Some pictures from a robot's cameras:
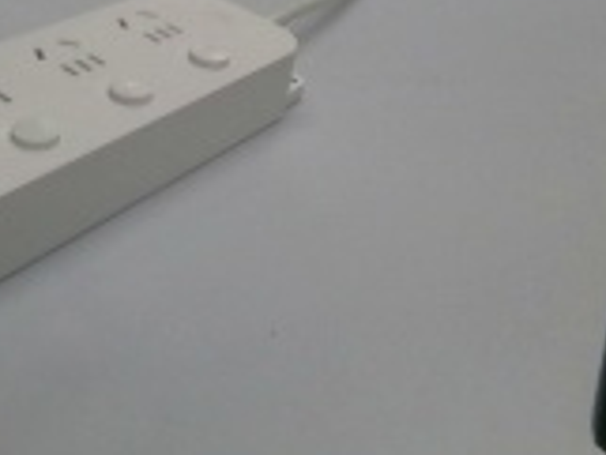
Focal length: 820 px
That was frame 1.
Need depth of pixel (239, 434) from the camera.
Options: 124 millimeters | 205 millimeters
205 millimeters
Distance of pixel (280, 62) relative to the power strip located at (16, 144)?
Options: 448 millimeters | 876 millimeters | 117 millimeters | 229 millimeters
117 millimeters
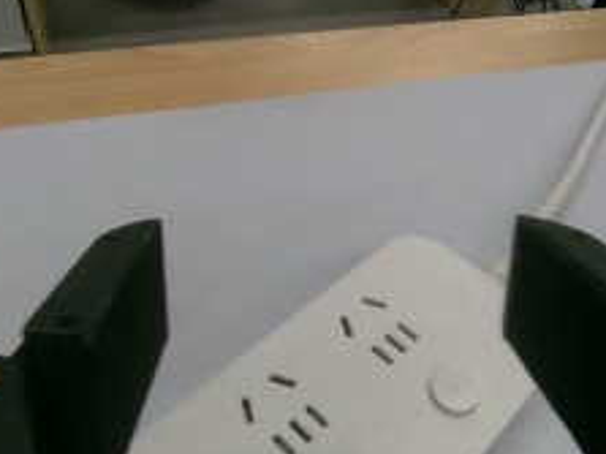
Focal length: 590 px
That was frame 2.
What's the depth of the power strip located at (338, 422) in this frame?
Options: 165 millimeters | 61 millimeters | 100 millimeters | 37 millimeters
165 millimeters
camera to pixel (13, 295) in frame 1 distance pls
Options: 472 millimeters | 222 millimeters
222 millimeters
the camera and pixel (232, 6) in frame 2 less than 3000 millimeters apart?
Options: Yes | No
Yes
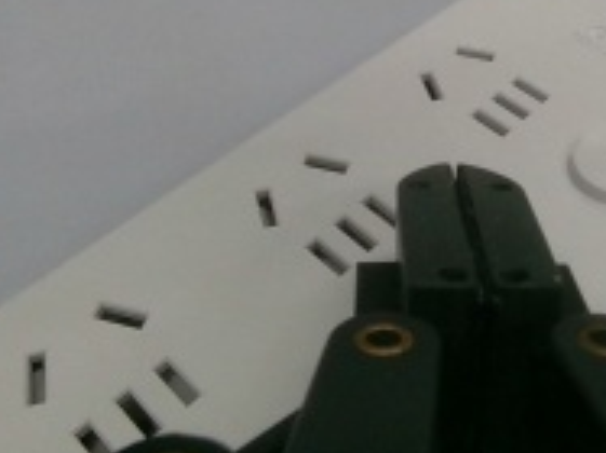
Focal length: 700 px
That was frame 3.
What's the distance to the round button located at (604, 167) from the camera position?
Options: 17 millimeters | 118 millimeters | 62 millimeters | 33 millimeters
118 millimeters
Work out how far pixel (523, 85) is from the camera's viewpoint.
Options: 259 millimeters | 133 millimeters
133 millimeters
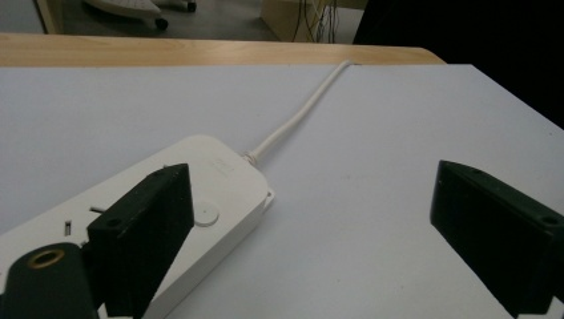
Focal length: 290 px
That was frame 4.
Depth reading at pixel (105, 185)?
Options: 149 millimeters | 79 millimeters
149 millimeters
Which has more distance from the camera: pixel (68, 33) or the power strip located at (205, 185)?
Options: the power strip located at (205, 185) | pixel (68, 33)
pixel (68, 33)
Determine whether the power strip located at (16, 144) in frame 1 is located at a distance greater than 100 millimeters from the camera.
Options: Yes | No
Yes
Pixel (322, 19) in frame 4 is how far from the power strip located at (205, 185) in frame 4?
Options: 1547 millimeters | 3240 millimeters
1547 millimeters
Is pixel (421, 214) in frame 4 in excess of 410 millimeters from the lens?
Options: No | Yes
No
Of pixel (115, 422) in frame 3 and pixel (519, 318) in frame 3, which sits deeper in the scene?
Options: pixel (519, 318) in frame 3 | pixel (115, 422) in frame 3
pixel (115, 422) in frame 3
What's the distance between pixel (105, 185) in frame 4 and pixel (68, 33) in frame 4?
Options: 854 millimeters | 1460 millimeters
1460 millimeters
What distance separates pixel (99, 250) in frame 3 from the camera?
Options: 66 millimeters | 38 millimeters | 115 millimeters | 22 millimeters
115 millimeters
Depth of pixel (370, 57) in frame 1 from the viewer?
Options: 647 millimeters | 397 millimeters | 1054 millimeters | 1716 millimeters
397 millimeters
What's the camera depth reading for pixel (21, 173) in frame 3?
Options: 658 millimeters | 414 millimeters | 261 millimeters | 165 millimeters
165 millimeters
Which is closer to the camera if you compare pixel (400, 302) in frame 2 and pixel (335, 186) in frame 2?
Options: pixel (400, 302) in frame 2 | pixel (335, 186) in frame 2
pixel (400, 302) in frame 2
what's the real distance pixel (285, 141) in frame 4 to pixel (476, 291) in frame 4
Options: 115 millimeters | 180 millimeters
180 millimeters
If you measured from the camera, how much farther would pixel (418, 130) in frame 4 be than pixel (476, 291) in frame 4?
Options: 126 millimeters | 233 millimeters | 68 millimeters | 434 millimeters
126 millimeters
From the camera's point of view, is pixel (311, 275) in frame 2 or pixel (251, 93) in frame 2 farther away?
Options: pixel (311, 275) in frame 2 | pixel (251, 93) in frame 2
pixel (251, 93) in frame 2
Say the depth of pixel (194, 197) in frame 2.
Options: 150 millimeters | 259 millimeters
259 millimeters
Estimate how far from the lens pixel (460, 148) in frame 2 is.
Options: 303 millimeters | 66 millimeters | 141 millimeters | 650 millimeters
303 millimeters
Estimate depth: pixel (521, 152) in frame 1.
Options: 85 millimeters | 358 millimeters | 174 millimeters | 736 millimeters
358 millimeters
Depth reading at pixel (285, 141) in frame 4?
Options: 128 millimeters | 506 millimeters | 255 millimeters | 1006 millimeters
255 millimeters
